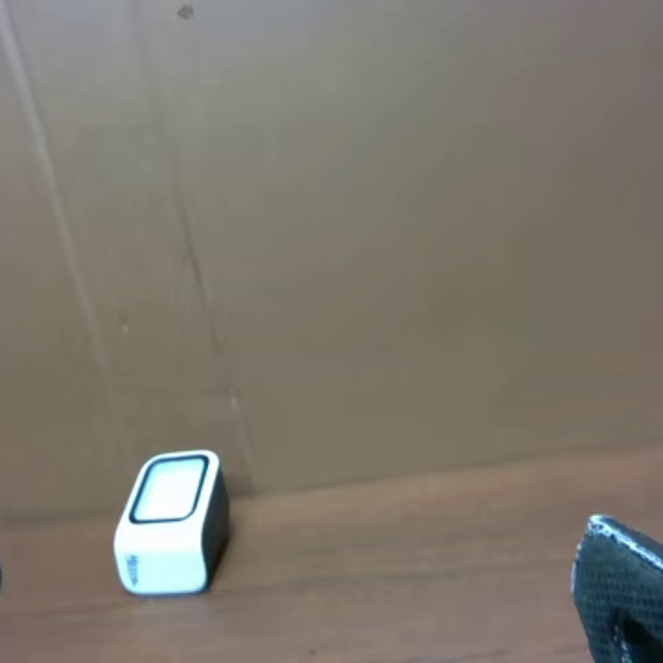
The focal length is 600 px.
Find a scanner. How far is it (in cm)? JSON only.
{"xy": [174, 525], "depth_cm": 55.7}
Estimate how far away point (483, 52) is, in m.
0.551
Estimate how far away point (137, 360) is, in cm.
68.7
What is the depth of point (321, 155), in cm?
59.9
